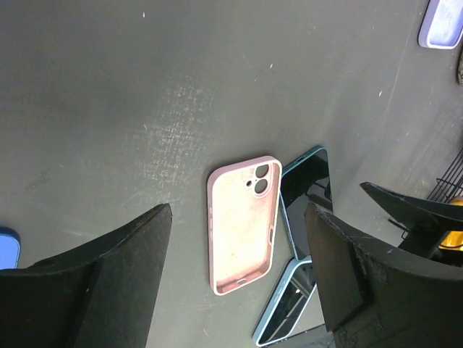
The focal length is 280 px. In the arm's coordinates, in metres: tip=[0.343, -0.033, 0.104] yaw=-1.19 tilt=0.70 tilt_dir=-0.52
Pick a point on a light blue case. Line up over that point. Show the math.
Light blue case: pixel (294, 264)
Going straight down, the gripper lands at: (174, 157)
Error right in the picture ≈ 0.144 m
Error up in the picture ≈ -0.185 m
Picture right, in the arm's axes = (cos(yaw), sin(yaw)) = (cos(-1.19), sin(-1.19)) = (0.372, -0.928)
Picture up, in the arm's axes = (-sin(yaw), cos(yaw)) = (0.928, 0.372)
Move = error right * picture right + error up * picture up = 0.144 * (0.372, -0.928) + (-0.185) * (0.928, 0.372) = (-0.118, -0.202) m
New position = tip + move = (0.343, -0.033) + (-0.118, -0.202) = (0.225, -0.235) m
Length of the move = sqrt((-0.118)^2 + (-0.202)^2) = 0.234 m
Lined up to begin with (within 0.02 m)? 0.234 >= 0.02, so no
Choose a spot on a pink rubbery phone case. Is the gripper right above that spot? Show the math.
Pink rubbery phone case: pixel (241, 214)
Going straight down, the gripper lands at: (174, 157)
Error right in the picture ≈ 0.062 m
Error up in the picture ≈ -0.077 m
Picture right, in the arm's axes = (cos(yaw), sin(yaw)) = (cos(-1.19), sin(-1.19)) = (0.372, -0.928)
Picture up, in the arm's axes = (-sin(yaw), cos(yaw)) = (0.928, 0.372)
Move = error right * picture right + error up * picture up = 0.062 * (0.372, -0.928) + (-0.077) * (0.928, 0.372) = (-0.048, -0.086) m
New position = tip + move = (0.343, -0.033) + (-0.048, -0.086) = (0.295, -0.119) m
Length of the move = sqrt((-0.048)^2 + (-0.086)^2) = 0.098 m
Lined up (within 0.02 m)? 0.098 >= 0.02, so no
